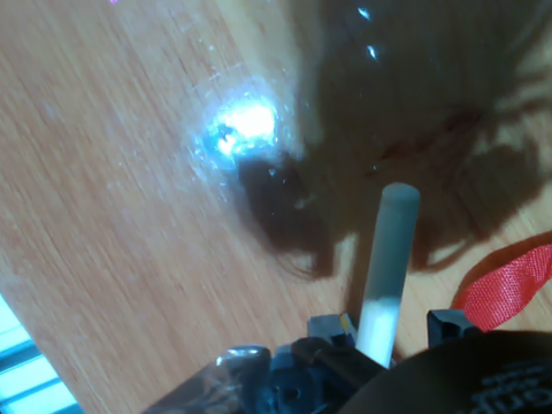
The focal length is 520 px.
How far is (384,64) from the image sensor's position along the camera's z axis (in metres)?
0.241

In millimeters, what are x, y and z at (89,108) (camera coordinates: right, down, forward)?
(-87, -46, 247)

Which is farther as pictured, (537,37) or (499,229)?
(499,229)

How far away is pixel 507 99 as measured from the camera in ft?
0.804

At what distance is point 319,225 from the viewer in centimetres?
26.4

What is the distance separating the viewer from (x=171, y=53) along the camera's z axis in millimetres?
240

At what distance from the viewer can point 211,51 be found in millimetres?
240

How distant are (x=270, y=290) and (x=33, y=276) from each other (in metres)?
0.121

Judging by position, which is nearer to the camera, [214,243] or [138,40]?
[138,40]

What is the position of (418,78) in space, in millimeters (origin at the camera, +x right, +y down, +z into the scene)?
(67, -60, 243)

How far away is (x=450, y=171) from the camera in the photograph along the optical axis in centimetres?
25.5

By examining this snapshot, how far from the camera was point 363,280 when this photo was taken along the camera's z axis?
272 millimetres

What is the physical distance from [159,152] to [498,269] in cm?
17.6

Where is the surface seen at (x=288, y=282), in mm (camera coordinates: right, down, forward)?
(6, 40, 272)

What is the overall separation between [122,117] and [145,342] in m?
0.119

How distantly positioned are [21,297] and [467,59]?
251 mm

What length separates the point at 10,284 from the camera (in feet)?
0.893

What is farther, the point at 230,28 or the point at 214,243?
the point at 214,243

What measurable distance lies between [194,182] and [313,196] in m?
0.059

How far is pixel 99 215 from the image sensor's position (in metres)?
0.262
